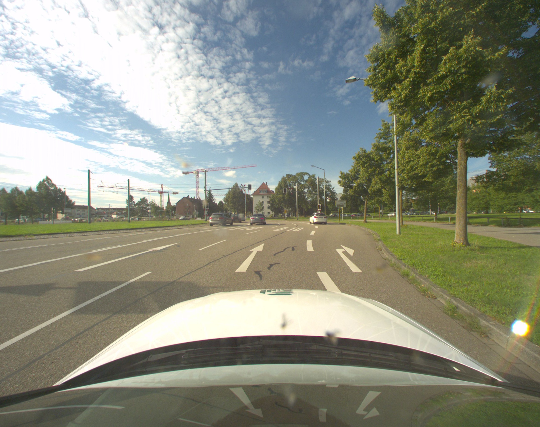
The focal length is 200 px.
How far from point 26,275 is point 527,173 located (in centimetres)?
2536

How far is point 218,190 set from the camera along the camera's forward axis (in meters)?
34.3

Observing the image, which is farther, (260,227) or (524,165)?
(260,227)

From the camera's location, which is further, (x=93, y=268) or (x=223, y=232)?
(x=223, y=232)

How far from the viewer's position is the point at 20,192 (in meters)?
71.5

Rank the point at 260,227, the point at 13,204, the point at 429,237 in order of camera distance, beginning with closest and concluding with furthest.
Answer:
the point at 429,237, the point at 260,227, the point at 13,204

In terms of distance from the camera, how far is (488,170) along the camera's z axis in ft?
48.4

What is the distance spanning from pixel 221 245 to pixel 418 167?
31.7 feet

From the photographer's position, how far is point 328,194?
66.5 meters

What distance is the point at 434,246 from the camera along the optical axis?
302 inches

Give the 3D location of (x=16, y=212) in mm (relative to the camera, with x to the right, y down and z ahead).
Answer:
(-86437, 179, 67965)

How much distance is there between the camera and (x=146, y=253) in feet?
25.5

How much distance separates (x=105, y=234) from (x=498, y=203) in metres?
72.6

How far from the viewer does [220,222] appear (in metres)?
22.5

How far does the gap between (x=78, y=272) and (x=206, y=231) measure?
1125 centimetres

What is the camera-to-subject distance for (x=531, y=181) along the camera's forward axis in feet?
50.2

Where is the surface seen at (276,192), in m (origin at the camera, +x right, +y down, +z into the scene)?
(0.85, -5.25, 54.91)

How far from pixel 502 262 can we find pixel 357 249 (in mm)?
3979

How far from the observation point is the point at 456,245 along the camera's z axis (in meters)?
7.05

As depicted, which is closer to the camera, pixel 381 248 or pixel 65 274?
pixel 65 274

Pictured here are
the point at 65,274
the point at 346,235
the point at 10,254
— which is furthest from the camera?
the point at 346,235

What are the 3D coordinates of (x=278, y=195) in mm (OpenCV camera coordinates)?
(1223, -4637, 55671)

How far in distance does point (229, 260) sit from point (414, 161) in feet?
33.0
